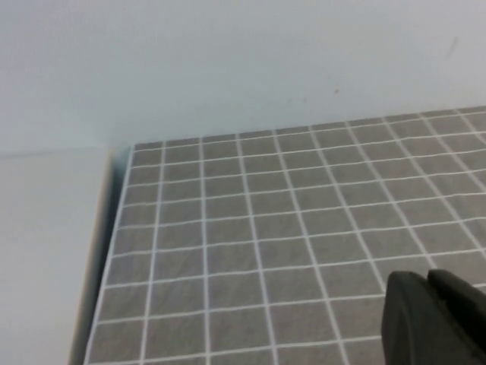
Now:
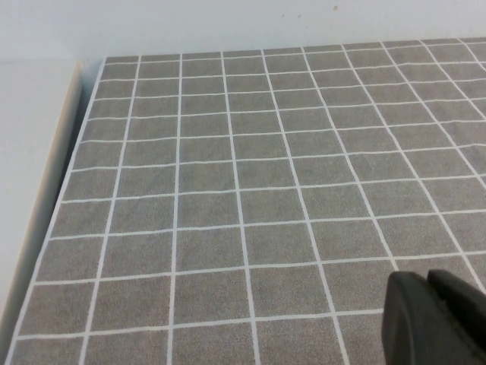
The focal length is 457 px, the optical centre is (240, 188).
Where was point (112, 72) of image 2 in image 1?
[141, 159]
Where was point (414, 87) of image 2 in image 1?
[415, 161]
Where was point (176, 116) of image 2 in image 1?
[200, 199]
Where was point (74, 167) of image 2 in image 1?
[114, 253]
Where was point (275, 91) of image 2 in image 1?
[288, 170]
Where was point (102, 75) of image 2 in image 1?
[132, 162]
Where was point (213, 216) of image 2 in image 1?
[240, 296]
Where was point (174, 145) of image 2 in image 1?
[200, 228]
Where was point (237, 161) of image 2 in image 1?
[258, 241]
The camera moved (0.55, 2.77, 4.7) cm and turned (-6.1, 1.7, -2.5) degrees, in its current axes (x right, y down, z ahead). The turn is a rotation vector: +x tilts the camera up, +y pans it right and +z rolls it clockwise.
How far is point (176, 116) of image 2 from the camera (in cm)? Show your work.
In image 1: (200, 199)
Lens distortion: small
Without the rotation = (200, 199) rotated by (6.1, -1.7, 2.5) degrees = (187, 148)
Shift in y = 148 - 116 = 32 px
Pixels from centre = 148 - 188 = -40 px
Depth = (focal length * move down - pixels from centre * move ahead) / shift = (457 * 2.77 - (-40) * 4.7) / 32 = (1265.89 - (-188)) / 32 = 1453.89 / 32 = 45.4 cm
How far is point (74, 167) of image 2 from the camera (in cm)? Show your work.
In image 1: (114, 253)
Lens distortion: small
Without the rotation = (114, 253) rotated by (6.1, -1.7, 2.5) degrees = (99, 198)
Shift in y = 198 - 167 = 31 px
Pixels from centre = 198 - 188 = 10 px
Depth = (focal length * move down - pixels from centre * move ahead) / shift = (457 * 2.77 - 10 * 4.7) / 31 = (1265.89 - 47) / 31 = 1218.89 / 31 = 39.3 cm
